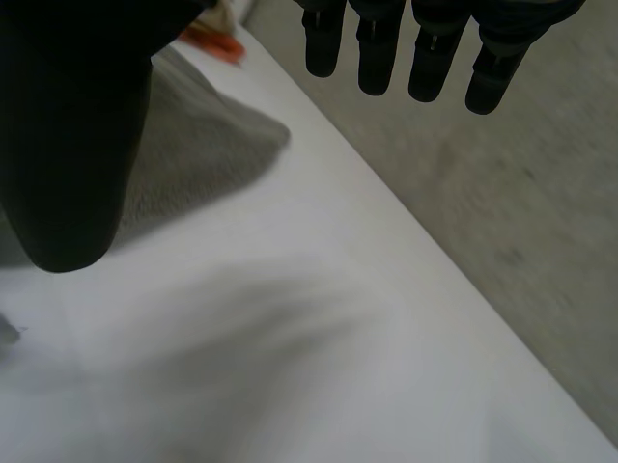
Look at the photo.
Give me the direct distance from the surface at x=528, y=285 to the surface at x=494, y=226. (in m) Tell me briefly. Just about 0.095 metres.
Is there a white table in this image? Yes.
